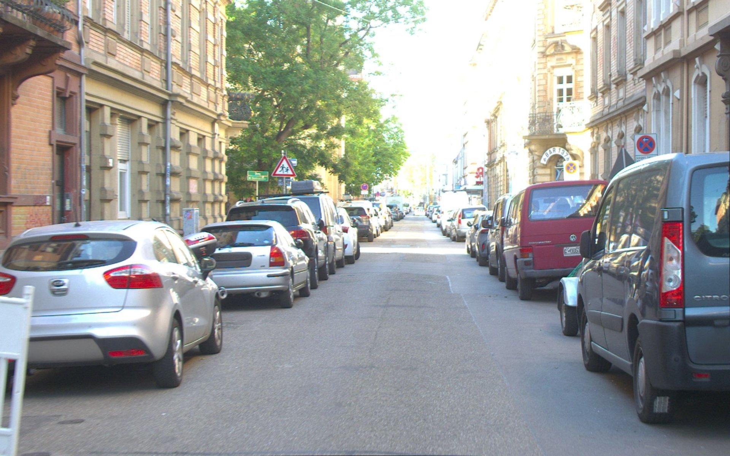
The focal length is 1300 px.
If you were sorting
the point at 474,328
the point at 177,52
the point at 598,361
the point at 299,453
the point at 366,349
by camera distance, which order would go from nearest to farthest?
the point at 299,453 → the point at 598,361 → the point at 366,349 → the point at 474,328 → the point at 177,52

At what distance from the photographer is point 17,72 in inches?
802

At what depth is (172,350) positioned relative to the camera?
10.8m

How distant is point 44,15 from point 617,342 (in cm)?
1118

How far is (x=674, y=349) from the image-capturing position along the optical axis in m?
8.66

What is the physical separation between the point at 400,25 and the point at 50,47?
106ft

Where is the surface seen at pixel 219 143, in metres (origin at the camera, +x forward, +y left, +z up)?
(39.23, 4.30, 2.39)

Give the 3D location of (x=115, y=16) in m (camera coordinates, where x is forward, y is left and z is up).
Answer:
(26.75, 5.09, 4.23)

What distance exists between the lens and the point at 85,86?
79.6 feet

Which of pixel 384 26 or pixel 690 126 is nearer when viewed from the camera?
pixel 690 126

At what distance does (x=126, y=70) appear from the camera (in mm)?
26619

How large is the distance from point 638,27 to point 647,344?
26428 mm

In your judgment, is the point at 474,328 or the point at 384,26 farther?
the point at 384,26

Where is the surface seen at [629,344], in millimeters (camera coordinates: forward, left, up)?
(9948, -2041, -915)

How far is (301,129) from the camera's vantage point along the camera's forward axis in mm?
58557

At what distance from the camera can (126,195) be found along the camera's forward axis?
28178mm

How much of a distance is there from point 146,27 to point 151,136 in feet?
8.24

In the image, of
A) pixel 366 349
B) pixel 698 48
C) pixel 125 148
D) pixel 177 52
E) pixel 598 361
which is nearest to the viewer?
pixel 598 361

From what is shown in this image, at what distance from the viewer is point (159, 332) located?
10.7 meters

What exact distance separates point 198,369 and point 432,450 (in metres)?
4.68

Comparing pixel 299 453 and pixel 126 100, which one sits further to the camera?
pixel 126 100

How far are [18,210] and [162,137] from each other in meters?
11.0

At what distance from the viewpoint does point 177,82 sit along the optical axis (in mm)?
32693
